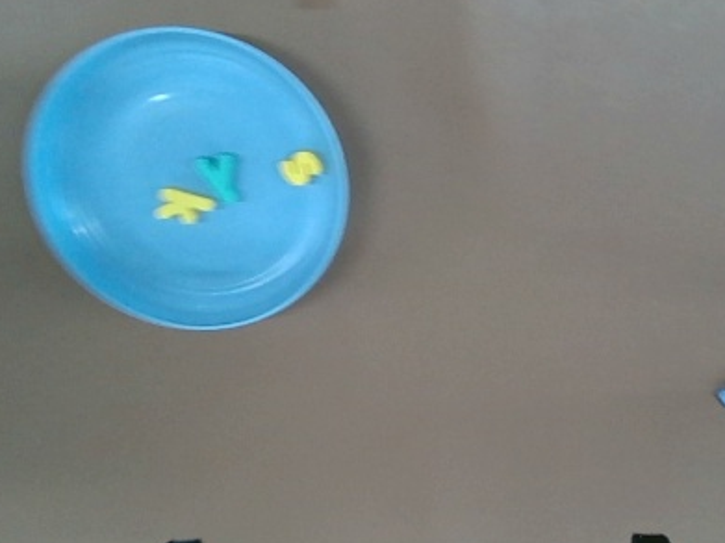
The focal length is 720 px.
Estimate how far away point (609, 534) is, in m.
0.625
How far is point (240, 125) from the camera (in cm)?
46.9
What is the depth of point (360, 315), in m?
0.530
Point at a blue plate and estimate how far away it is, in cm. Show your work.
Position in the image: (125, 123)
Edges: (25, 178), (347, 178)
Size in the image = 347 - 25 = 322 px
True size ≈ 20.1 cm
Depth = focal length * true size / size in the image = 720 * 20.1 / 322 = 44.9 cm
